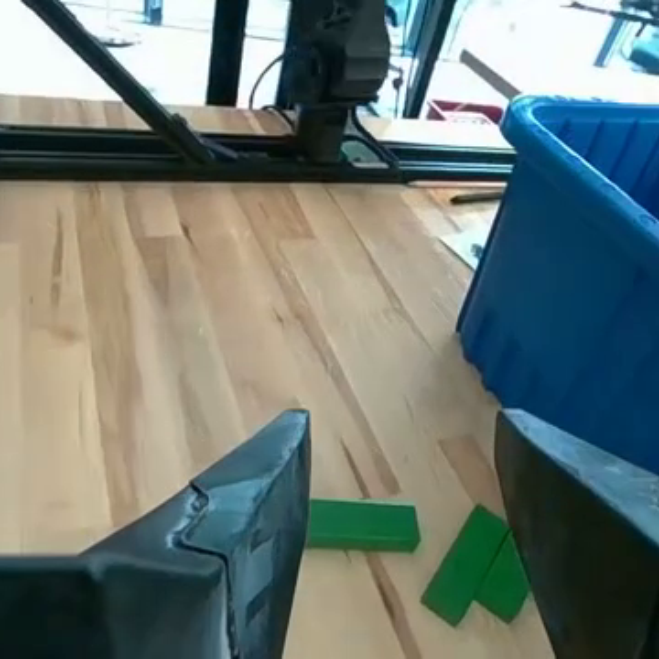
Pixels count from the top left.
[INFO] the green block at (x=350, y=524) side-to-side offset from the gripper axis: Left 0.4 inches
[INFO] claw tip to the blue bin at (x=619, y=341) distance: 9.8 inches
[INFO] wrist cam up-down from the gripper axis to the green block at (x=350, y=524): Down 6.8 inches
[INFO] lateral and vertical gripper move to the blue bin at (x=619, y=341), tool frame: Right 5.3 inches / down 2.4 inches
